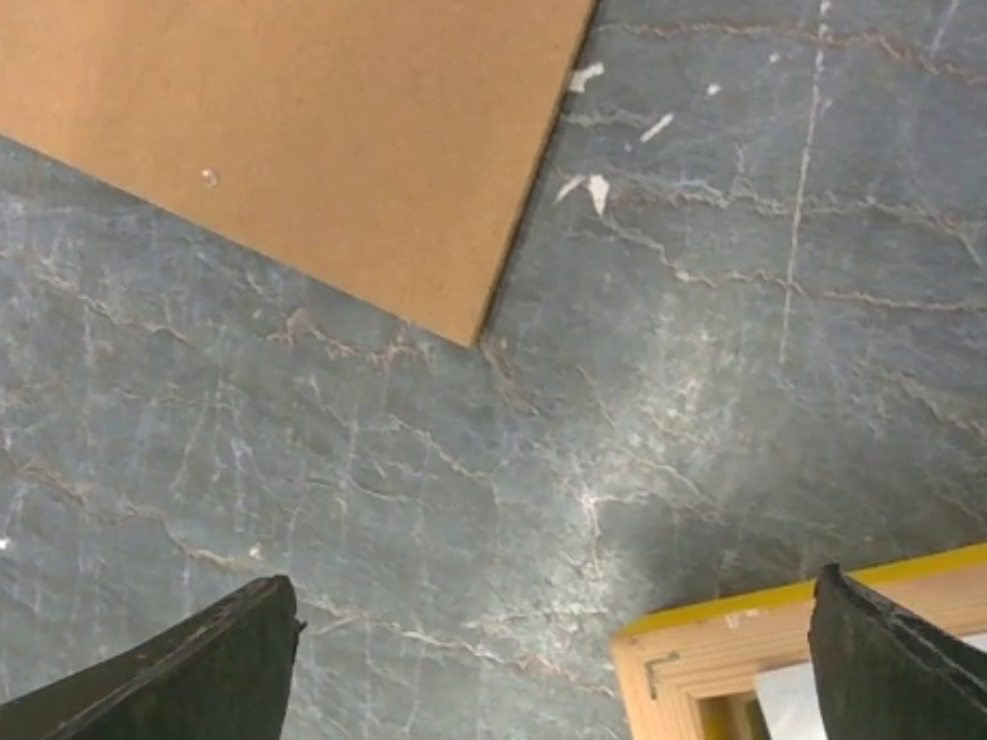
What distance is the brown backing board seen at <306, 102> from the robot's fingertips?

About 0.145 m from the brown backing board seen at <306, 102>.

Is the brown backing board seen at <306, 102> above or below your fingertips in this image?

In the image, the brown backing board seen at <306, 102> is above the fingertips.

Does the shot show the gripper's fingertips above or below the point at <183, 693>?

The gripper's fingertips appear above the point at <183, 693> in the shot.

